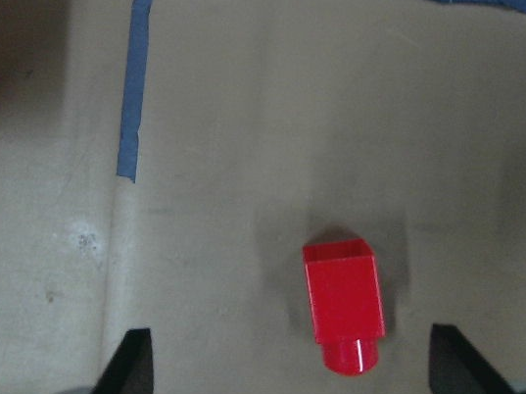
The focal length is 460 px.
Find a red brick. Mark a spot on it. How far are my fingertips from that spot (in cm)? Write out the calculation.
Where the fingertips would meet: at (288, 336), depth ≈ 16.0 cm
Red brick: at (343, 305), depth ≈ 19.8 cm
Forward = object depth − fingertip depth = 19.8 − 16.0 = 3.8 cm
Right of the fingertips ≈ 2.7 cm
Down from the fingertips ≈ 0.0 cm
Distance = √(forward² + right² + down²) = √(3.8² + 2.7² + 0.0²) = 4.7 cm
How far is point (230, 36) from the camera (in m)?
0.22
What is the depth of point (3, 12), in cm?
23.1
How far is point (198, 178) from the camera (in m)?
0.23
